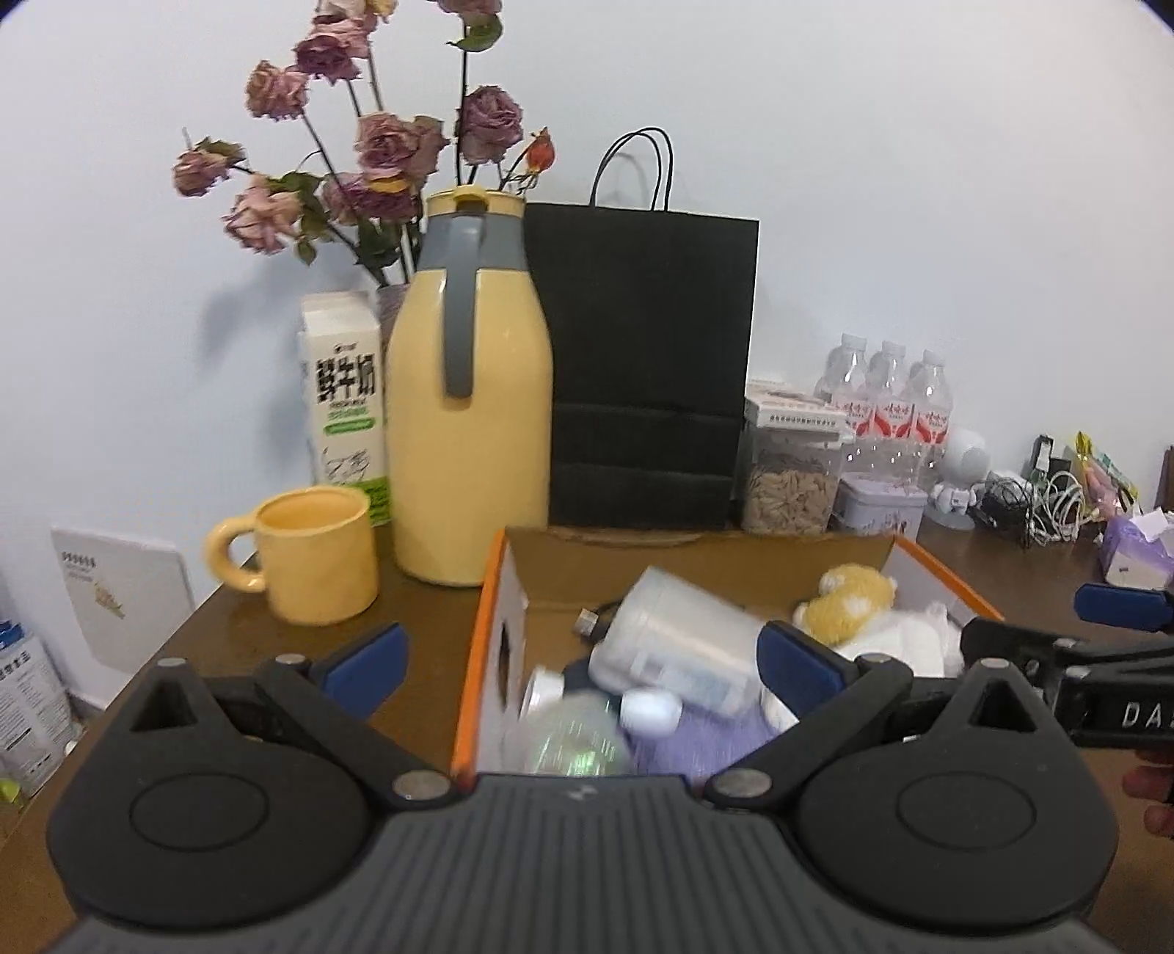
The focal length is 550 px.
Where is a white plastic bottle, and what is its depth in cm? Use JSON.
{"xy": [676, 639], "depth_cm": 26.0}
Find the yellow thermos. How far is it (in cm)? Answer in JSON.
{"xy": [470, 448], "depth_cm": 39.8}
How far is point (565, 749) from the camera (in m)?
0.207
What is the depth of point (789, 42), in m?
0.480
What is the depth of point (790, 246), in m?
0.579
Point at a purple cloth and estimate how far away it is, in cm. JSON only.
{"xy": [690, 749], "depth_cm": 23.6}
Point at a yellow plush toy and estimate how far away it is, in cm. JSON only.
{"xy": [855, 591], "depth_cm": 32.9}
